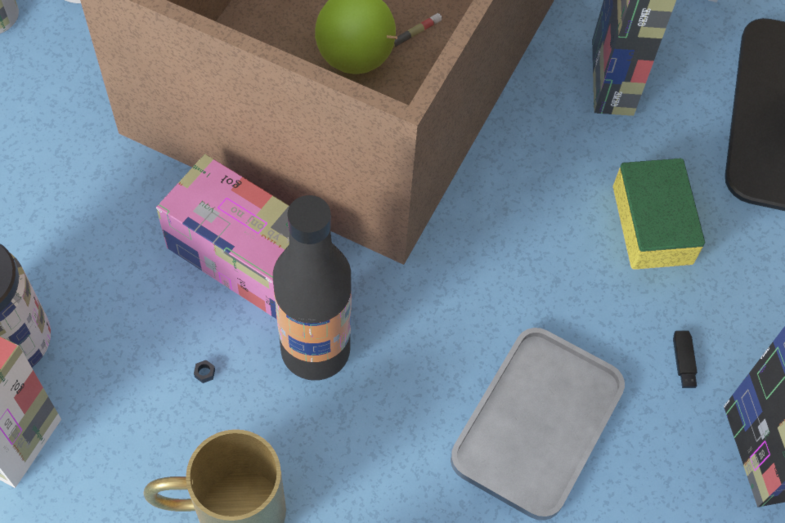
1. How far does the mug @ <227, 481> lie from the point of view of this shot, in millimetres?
About 989 mm.
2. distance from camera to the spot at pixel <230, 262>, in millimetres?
About 1023 mm.
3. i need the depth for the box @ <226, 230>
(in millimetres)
About 1018 mm.
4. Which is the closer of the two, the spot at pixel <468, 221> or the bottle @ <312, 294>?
The bottle @ <312, 294>.
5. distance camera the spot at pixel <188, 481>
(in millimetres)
About 893 mm.
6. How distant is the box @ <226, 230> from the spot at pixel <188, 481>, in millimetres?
About 226 mm.
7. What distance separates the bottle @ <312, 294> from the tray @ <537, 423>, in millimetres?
About 244 mm.
